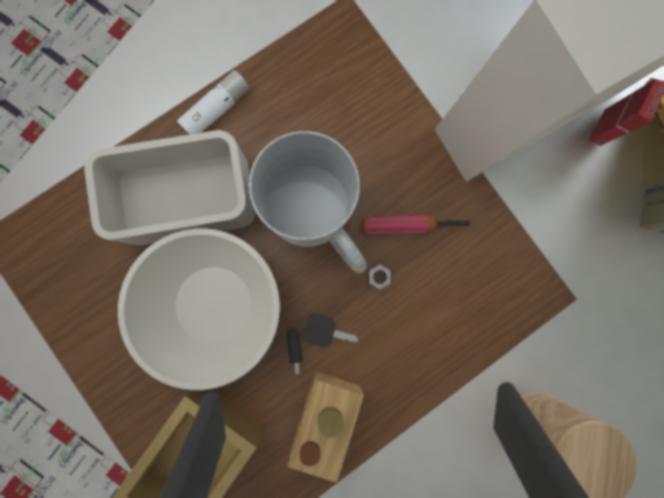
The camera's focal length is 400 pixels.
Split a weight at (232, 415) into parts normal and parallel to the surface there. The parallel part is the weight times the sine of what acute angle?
about 90 deg

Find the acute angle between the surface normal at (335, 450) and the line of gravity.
about 0 deg

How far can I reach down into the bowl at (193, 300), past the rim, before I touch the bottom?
about 4 cm

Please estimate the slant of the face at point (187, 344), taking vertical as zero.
about 40 deg

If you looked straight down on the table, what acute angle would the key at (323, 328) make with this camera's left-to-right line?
about 15 deg

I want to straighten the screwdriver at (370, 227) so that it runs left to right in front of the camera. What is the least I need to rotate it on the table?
about 2 deg

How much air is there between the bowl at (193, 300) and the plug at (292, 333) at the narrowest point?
about 2 cm

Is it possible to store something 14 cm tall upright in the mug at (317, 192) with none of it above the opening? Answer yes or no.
no

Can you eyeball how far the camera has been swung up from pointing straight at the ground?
about 5 deg

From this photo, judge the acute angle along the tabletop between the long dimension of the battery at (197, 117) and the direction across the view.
about 44 deg

